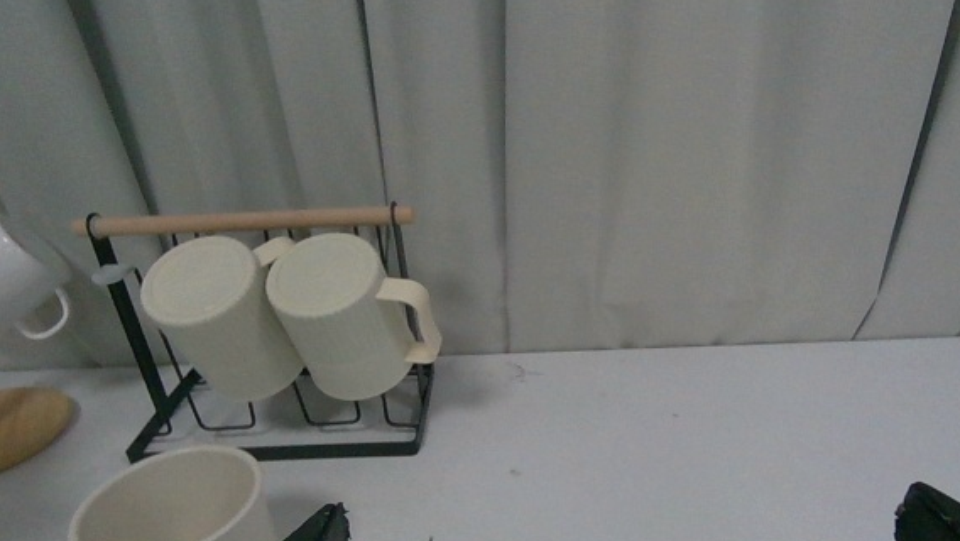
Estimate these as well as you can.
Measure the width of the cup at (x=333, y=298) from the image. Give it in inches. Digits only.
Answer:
3.4
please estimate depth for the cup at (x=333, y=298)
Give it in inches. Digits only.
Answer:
16.8
